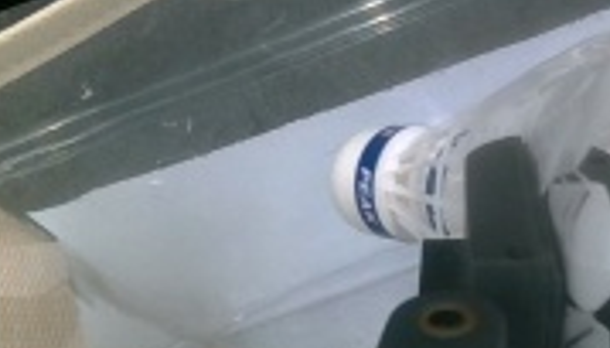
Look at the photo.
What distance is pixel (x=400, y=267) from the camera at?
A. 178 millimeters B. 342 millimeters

B. 342 millimeters

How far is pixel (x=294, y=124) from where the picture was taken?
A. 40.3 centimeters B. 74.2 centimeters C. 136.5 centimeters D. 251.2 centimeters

A. 40.3 centimeters

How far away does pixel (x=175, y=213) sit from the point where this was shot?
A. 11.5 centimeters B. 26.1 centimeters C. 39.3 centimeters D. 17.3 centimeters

C. 39.3 centimeters

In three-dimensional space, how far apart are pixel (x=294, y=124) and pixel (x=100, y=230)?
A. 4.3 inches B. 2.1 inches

A. 4.3 inches

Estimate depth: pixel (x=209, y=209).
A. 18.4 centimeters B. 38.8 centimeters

B. 38.8 centimeters

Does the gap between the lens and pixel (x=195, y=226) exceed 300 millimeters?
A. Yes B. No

A. Yes

